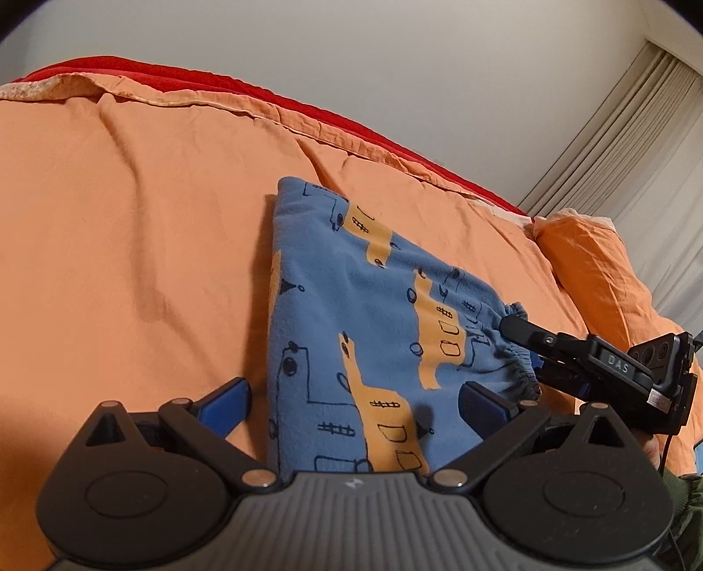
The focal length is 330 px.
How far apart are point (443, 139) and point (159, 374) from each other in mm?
1778

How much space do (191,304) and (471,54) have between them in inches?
65.41

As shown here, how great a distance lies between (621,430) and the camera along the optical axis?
66 millimetres

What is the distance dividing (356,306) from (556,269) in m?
0.618

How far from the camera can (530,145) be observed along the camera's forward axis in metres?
1.744

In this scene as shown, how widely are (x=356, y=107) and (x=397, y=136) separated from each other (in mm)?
289

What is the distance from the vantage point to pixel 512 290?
0.398 m

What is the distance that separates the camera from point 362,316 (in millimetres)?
188

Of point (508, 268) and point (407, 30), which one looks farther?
point (407, 30)

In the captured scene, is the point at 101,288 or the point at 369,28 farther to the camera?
the point at 369,28

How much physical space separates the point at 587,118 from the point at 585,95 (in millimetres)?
236

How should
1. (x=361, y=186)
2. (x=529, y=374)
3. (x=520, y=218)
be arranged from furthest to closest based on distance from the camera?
1. (x=520, y=218)
2. (x=361, y=186)
3. (x=529, y=374)

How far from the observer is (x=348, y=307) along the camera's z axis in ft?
0.604

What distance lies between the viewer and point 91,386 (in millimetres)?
98

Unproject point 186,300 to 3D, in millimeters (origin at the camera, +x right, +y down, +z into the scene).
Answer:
(-89, -2, 151)

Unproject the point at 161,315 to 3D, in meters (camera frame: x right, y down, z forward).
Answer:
(-0.096, 0.006, 0.137)

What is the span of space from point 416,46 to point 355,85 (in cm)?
33.3

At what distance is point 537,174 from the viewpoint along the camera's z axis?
2.014m

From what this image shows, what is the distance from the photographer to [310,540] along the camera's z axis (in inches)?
1.69

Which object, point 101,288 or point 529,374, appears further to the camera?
point 529,374

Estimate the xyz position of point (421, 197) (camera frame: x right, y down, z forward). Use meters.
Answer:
(0.088, -0.146, 0.429)

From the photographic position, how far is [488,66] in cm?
120.6

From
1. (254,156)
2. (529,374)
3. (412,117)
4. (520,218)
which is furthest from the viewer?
(412,117)
